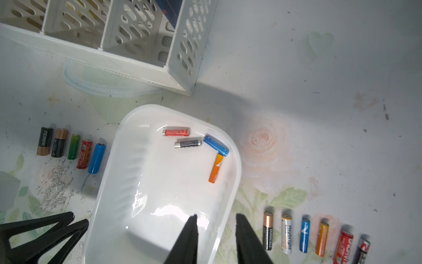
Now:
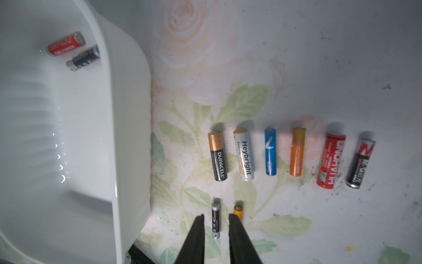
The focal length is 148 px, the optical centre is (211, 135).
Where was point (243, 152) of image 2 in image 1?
[288, 233]
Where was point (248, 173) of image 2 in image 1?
[289, 248]
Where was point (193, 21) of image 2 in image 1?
[267, 143]
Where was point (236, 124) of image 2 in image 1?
[282, 210]
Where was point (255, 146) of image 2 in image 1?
[293, 228]
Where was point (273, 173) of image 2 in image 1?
[305, 251]
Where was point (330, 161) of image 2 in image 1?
[343, 251]
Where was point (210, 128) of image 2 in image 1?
[264, 208]
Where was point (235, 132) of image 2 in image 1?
[284, 217]
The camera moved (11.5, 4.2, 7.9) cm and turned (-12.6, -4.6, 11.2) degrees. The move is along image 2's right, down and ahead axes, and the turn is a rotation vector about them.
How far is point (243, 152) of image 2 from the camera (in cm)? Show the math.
Match in image 1: (288, 233)
Lens distortion: small, but non-square pixels can throw off triangulation
Depth ≈ 14.2 cm
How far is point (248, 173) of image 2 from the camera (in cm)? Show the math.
Match in image 1: (289, 248)
Lens distortion: small, but non-square pixels can throw off triangulation
Depth ≈ 14.6 cm
